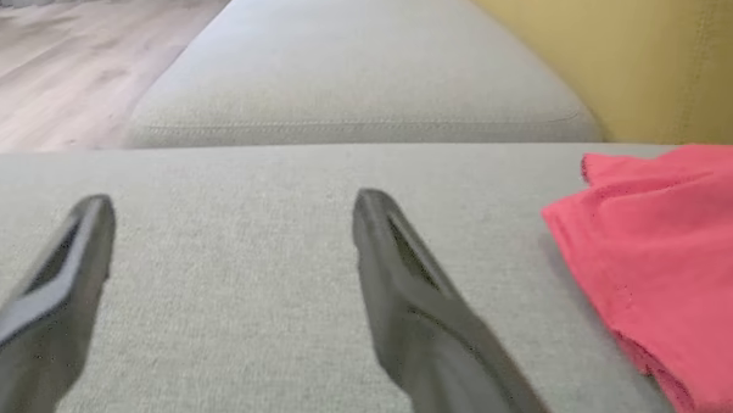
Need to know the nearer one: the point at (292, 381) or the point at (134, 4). the point at (292, 381)
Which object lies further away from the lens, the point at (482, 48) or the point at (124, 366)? the point at (482, 48)
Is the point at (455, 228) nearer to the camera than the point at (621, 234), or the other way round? the point at (621, 234)
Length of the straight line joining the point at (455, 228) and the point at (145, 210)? 20 cm
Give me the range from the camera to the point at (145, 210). 38 cm
